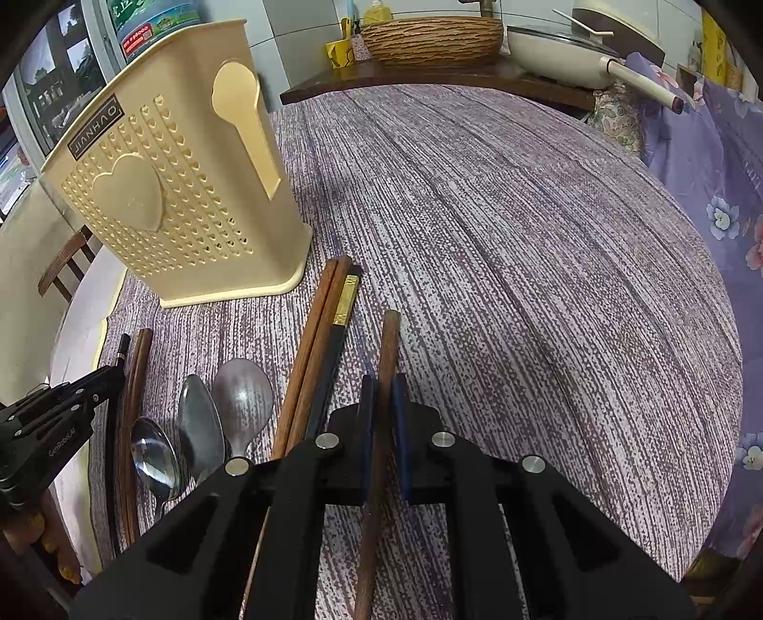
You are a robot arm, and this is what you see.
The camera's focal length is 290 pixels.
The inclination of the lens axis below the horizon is 55°.
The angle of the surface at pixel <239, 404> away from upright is 64°.
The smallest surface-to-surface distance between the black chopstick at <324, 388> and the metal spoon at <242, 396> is 20 millimetres.
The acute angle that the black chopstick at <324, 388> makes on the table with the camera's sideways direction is 79°.
